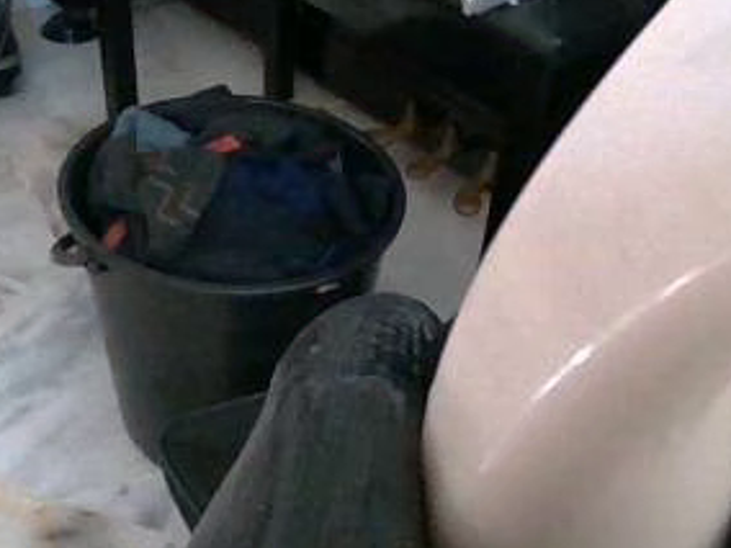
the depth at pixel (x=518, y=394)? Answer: 2.3 in.
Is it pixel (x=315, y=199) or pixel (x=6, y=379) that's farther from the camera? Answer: Pixel (x=6, y=379).
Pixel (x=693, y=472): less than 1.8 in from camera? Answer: No.
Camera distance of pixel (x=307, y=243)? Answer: 34.7 in.
